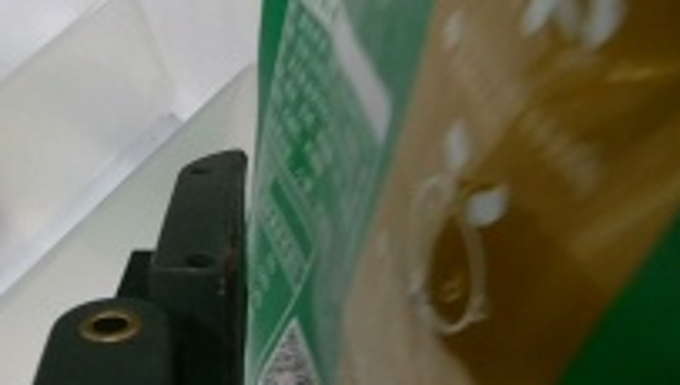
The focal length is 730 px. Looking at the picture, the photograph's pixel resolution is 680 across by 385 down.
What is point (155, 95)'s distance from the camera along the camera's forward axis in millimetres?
250

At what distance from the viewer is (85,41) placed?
207mm

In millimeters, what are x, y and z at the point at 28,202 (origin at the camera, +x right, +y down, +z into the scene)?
(-102, 3, 229)

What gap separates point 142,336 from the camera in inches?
2.86

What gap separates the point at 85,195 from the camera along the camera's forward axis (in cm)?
24.6

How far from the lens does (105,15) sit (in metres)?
0.208

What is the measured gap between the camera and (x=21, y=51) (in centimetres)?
26.9

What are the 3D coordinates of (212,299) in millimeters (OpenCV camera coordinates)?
(-15, 13, 84)

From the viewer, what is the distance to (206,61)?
22.6 cm

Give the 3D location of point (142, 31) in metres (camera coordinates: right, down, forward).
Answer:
(-0.062, -0.051, 0.224)

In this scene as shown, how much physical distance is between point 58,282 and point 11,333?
0.016 m

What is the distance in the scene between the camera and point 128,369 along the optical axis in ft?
0.223

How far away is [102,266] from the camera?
186mm
